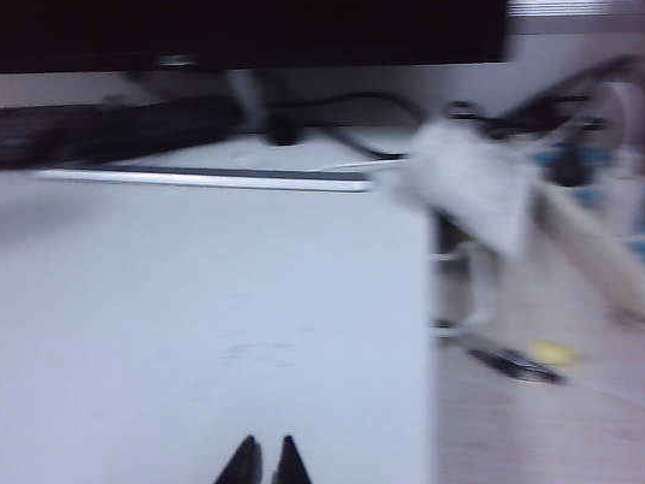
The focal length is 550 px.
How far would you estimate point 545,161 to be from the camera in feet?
1.615

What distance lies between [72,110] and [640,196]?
0.533m

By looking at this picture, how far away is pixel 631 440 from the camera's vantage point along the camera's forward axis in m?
0.291

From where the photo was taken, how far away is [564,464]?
280 mm

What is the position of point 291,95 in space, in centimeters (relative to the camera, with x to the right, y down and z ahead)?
(-3.5, -16.7, 62.0)

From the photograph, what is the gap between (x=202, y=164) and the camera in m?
0.496

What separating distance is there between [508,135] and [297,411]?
423 millimetres

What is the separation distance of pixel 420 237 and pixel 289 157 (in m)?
0.180

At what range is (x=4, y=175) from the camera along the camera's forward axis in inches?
19.80

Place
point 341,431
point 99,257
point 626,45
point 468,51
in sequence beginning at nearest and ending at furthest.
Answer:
point 341,431 < point 99,257 < point 468,51 < point 626,45

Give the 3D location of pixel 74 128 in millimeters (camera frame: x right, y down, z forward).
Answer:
(-232, -106, 512)

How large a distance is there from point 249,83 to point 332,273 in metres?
0.245

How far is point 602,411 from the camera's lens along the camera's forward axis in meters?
0.308

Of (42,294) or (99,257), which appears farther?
(99,257)

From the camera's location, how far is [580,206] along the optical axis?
438 millimetres

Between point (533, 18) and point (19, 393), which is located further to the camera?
point (533, 18)

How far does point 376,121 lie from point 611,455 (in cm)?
38.5

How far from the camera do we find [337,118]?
1.903ft

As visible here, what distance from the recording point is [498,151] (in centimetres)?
49.4

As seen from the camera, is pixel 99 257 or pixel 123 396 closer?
pixel 123 396

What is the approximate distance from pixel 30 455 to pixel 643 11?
61.6cm

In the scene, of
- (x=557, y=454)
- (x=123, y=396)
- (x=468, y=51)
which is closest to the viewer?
(x=123, y=396)

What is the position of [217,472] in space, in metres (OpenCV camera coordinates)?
(-0.042, 0.091, 0.220)
